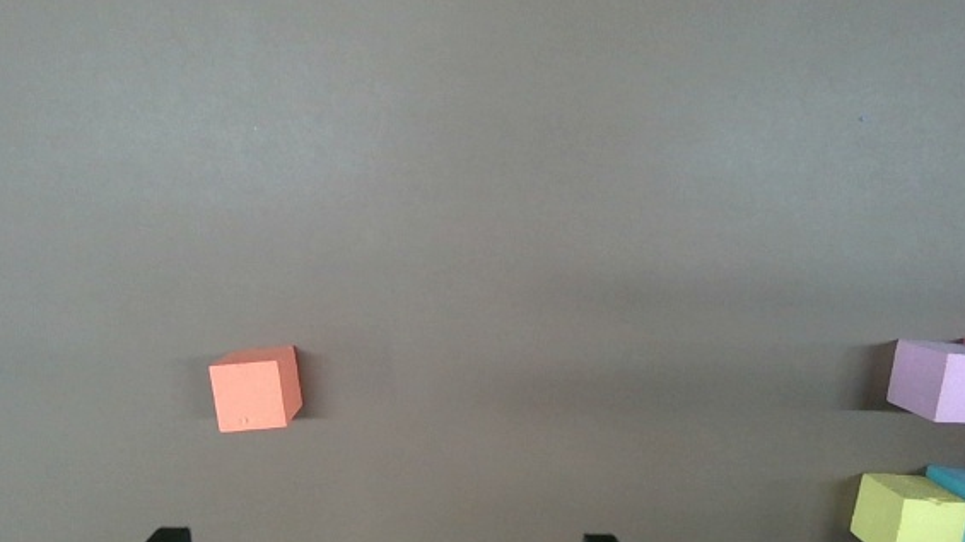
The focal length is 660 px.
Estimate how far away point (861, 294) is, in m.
0.603
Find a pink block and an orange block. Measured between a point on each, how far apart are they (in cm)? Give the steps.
Pink block: pixel (929, 375), depth ≈ 56.5 cm
Orange block: pixel (255, 383), depth ≈ 56.5 cm
Difference across the image ≈ 58.0 cm
Depth difference = 56.5 - 56.5 = 0.0 cm
Distance = √(difference across the image² + depth difference²) = √(58.0² + 0.0²) = 58.0 cm
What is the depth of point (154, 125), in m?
0.586
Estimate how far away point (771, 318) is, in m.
0.608
